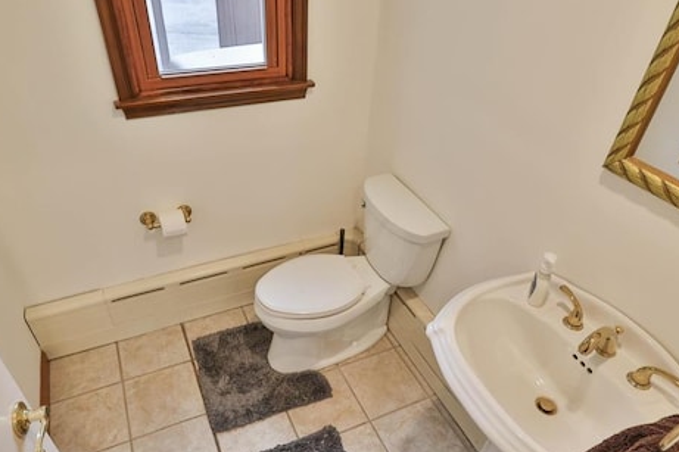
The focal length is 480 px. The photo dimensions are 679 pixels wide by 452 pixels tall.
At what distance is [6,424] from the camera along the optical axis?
2.44ft

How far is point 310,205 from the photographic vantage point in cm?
222

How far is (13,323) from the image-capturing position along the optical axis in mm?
1673

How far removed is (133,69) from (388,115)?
3.09ft

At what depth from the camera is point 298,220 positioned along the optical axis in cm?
224

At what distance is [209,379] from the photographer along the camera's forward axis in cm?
193

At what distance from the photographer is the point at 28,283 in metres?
1.83

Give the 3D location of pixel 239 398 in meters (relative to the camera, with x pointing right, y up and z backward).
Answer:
(-0.40, -0.68, -1.85)

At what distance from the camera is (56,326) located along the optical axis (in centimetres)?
191

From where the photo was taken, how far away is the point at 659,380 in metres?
1.06

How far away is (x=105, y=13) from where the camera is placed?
1.48m

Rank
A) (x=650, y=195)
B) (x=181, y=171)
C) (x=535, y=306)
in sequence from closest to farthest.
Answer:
(x=650, y=195), (x=535, y=306), (x=181, y=171)

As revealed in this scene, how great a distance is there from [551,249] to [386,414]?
3.04 feet

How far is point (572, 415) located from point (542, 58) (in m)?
0.90

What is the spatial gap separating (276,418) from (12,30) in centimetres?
152

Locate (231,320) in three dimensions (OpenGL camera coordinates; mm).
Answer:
(-502, -442, -2213)

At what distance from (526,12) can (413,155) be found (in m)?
0.67

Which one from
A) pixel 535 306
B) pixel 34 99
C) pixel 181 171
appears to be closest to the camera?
pixel 535 306

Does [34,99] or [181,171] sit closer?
[34,99]

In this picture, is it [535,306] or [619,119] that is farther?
[535,306]

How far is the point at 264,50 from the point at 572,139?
3.74ft

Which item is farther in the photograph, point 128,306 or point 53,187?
point 128,306

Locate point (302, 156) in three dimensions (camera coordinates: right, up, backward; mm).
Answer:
(-158, 291, -2065)
